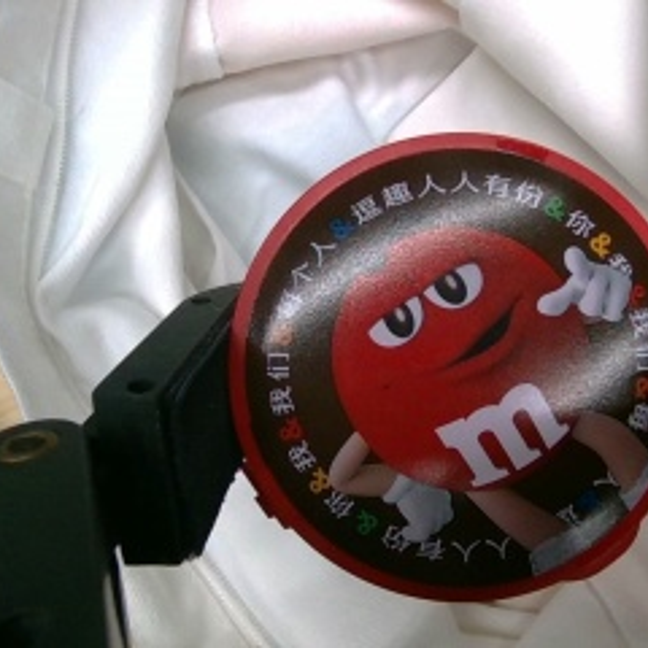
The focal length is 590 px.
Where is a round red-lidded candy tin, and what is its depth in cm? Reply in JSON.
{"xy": [463, 336], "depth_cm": 8.2}
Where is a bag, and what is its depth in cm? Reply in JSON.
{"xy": [136, 125], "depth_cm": 18.3}
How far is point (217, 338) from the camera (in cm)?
8.4
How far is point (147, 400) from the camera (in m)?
0.067
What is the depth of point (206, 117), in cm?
22.7
